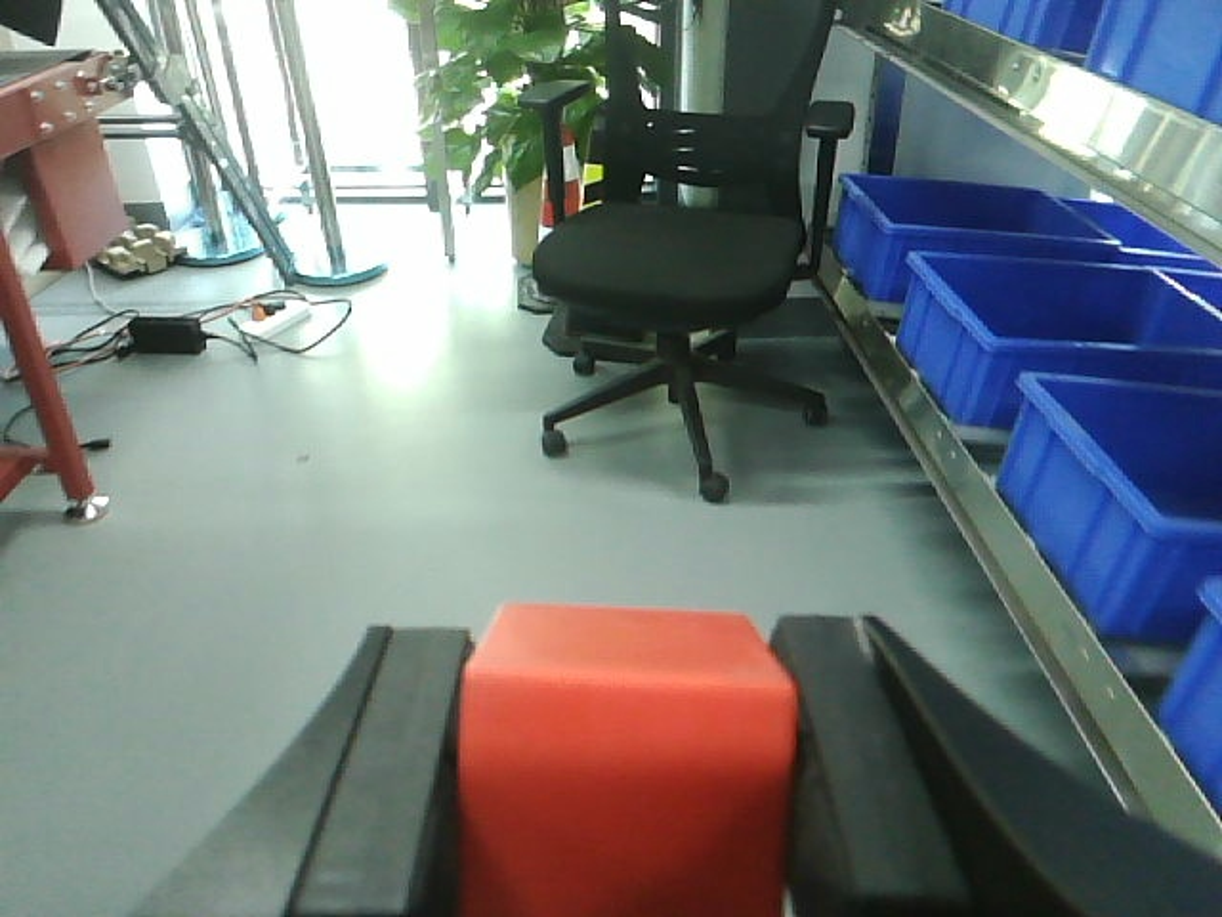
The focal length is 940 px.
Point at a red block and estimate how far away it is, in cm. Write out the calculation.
Location: (631, 734)
Edge pixels: (459, 761), (793, 761)
Size in pixels = 793 - 459 = 334 px
True size: about 3.2 cm
Depth = focal length * true size / size in pixels = 940 * 3.2 / 334 = 9.0 cm
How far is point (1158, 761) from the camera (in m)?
0.91
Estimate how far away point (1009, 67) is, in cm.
120.7
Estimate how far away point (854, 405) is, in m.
2.17
